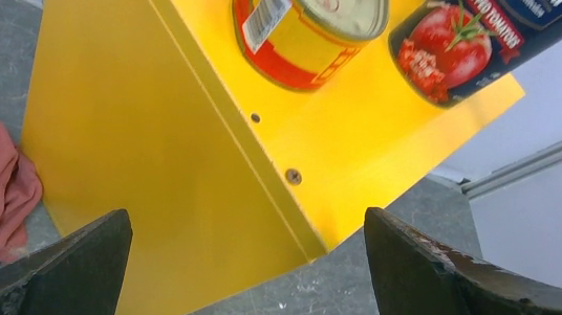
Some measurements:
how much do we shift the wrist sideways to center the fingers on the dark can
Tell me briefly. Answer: Estimate: 15.0 cm to the right.
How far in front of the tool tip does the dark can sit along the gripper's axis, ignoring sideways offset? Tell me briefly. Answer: 13.4 cm along the approach axis.
